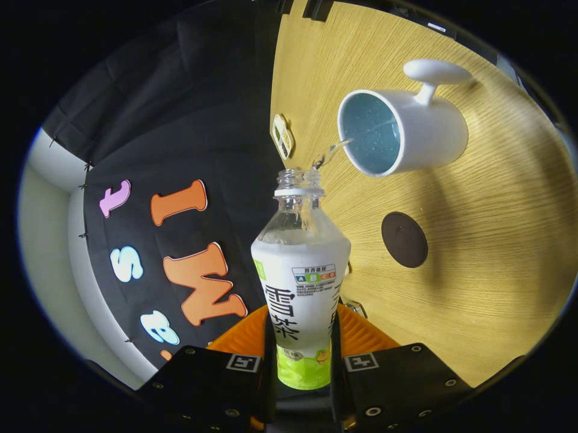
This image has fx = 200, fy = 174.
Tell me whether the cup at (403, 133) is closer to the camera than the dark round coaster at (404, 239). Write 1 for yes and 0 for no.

1

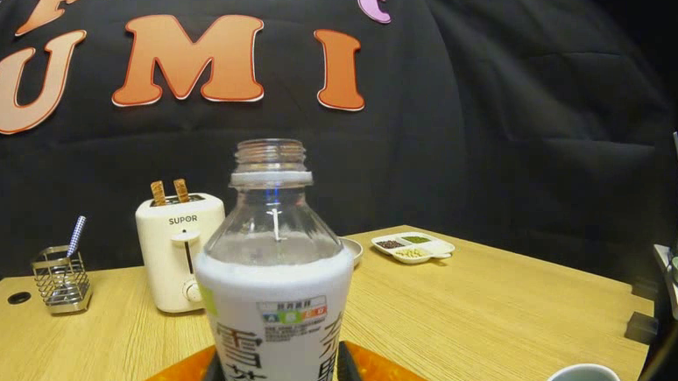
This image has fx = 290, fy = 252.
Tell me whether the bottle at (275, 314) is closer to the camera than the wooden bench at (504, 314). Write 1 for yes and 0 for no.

1

